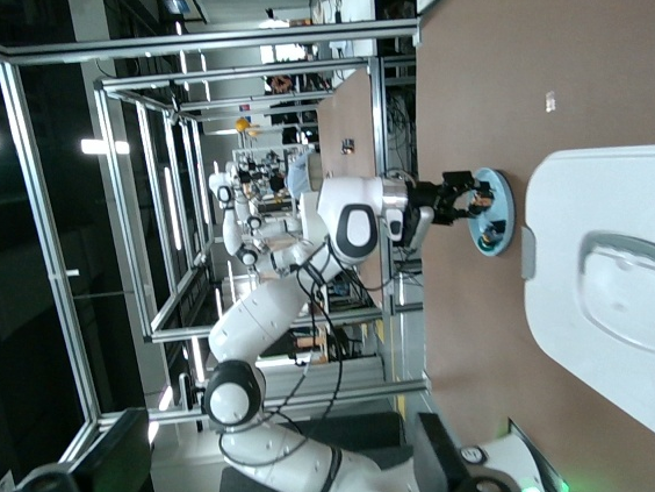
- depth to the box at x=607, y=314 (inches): 17.1
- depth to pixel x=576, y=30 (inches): 26.3
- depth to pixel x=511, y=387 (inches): 38.4
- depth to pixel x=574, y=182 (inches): 18.2
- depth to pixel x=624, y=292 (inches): 16.1
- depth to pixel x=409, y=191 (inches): 35.4
